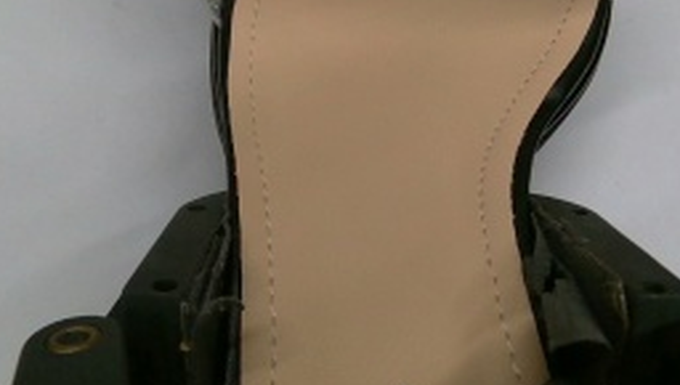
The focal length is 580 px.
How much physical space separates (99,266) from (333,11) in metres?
0.077

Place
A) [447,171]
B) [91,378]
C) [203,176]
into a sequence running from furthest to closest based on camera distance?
[203,176] → [447,171] → [91,378]

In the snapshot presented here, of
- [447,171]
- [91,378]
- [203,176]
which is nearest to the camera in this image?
[91,378]

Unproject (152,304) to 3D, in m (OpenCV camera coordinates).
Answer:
(-0.022, 0.013, 0.068)

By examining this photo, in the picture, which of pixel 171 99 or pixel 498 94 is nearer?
pixel 498 94

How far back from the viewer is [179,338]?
6.8cm

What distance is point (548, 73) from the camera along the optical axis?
0.321ft

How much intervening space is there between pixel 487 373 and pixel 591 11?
68 mm

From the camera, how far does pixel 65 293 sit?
127 mm

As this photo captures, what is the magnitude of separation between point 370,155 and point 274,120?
0.053ft

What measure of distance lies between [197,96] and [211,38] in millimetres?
15

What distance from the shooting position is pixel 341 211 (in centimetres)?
8.5

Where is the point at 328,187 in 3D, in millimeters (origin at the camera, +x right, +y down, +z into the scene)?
(-2, -1, 87)

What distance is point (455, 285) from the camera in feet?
0.262

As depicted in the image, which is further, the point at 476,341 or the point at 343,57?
the point at 343,57

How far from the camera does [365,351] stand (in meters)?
0.075

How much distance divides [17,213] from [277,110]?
7.8 cm

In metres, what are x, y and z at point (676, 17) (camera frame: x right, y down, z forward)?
(0.095, -0.049, 0.164)

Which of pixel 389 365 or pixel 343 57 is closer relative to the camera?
pixel 389 365

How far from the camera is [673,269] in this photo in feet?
0.457

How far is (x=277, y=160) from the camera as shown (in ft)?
0.291

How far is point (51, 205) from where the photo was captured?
13.3 centimetres

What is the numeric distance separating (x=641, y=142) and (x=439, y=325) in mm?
102
